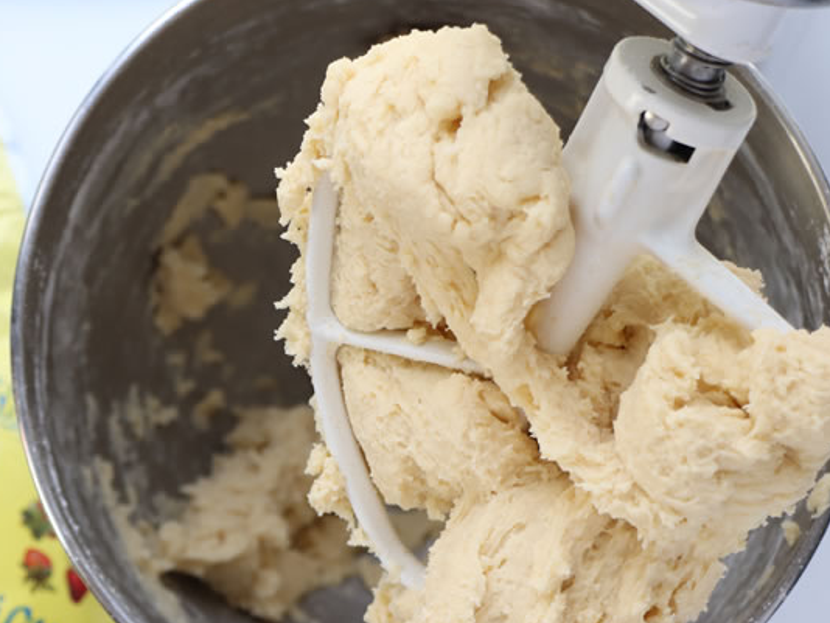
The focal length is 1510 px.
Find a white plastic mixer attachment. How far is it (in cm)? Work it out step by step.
Location: (613, 219)
Opposite edges: (324, 438), (748, 93)
Size in pixels = √((748 − 324)² + (438 − 93)²) = 547 px
Actual size ≈ 11.7 cm
Depth = focal length × actual size ÷ size in pixels = 1510 × 11.7 ÷ 547 = 32.3 cm
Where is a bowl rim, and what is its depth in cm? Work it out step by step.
Location: (34, 375)
Opposite edges: (22, 257), (824, 530)
Size in pixels = √((824 − 22)² + (530 − 257)²) = 847 px
Actual size ≈ 21.8 cm
Depth = focal length × actual size ÷ size in pixels = 1510 × 21.8 ÷ 847 = 38.9 cm
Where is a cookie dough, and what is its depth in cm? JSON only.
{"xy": [546, 431], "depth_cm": 35.1}
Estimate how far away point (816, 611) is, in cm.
48.0
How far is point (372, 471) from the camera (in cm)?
40.7
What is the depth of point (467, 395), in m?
0.376
